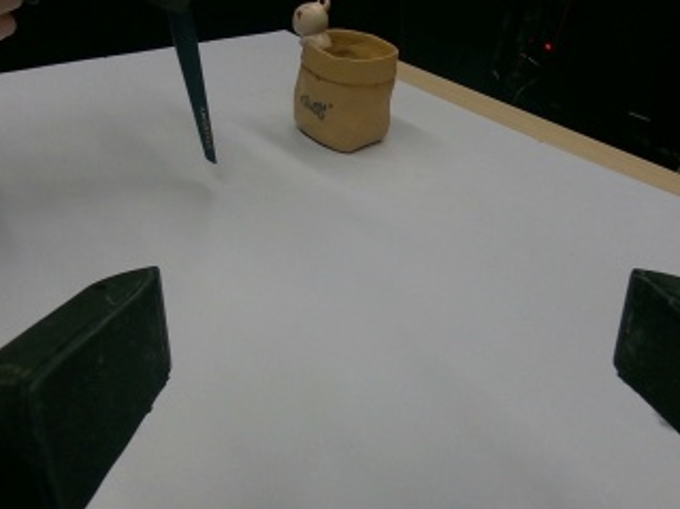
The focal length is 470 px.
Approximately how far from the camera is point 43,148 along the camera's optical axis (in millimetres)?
360

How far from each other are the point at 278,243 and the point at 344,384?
4.22 inches

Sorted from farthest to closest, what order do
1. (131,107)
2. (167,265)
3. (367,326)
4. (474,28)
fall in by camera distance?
(474,28) → (131,107) → (167,265) → (367,326)

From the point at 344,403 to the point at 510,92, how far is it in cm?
195.1

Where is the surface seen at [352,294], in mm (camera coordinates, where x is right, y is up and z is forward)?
(7, -22, 257)

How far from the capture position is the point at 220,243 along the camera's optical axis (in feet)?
0.931

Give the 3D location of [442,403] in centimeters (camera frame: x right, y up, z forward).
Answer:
(4.6, -6.7, 20.7)

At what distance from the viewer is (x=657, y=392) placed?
0.080 metres

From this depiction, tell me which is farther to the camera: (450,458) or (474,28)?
(474,28)

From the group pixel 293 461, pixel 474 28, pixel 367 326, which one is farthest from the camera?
pixel 474 28

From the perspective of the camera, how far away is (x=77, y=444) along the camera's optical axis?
63 mm

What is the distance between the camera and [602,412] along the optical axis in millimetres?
207

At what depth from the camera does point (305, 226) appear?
0.992ft

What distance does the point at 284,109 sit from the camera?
0.440m

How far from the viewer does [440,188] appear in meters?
0.347

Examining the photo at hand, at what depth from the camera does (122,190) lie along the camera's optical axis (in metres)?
0.321

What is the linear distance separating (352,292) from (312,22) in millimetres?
214

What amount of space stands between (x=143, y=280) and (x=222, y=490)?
0.410 feet

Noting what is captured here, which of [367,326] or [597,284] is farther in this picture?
[597,284]

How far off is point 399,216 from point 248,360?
0.491 feet

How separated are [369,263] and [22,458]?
230 mm

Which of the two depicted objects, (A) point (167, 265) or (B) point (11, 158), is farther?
(B) point (11, 158)

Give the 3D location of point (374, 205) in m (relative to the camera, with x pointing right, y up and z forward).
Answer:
(0.024, 0.034, 0.326)
